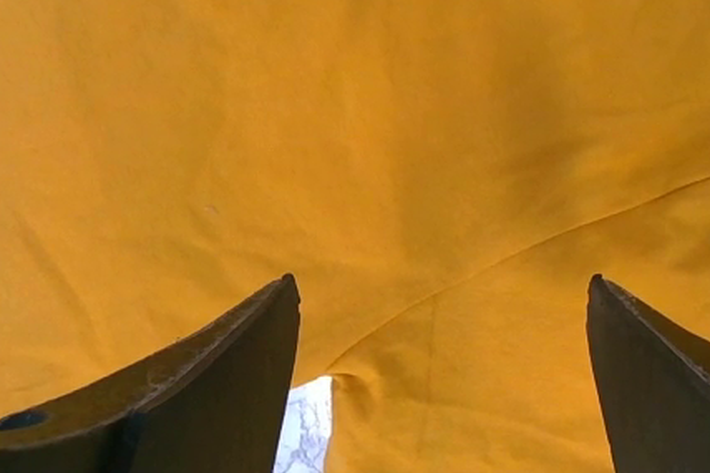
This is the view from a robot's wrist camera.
Euclidean distance to the yellow cloth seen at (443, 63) from fingertips (cm): 9
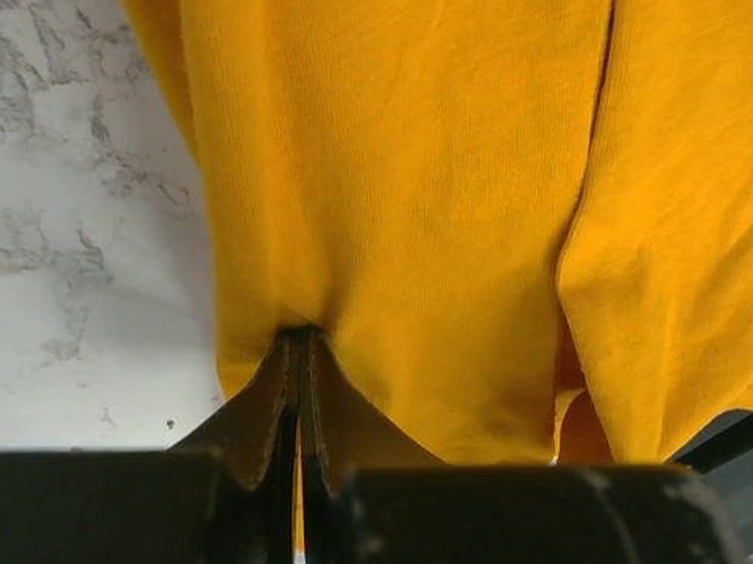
Euclidean distance to the yellow cloth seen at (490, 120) from fingertips (cm): 7
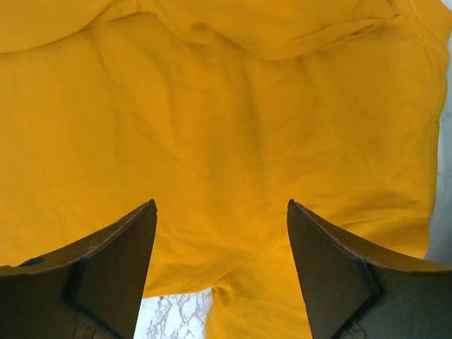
Euclidean distance to the yellow cloth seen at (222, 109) from fingertips (cm): 10
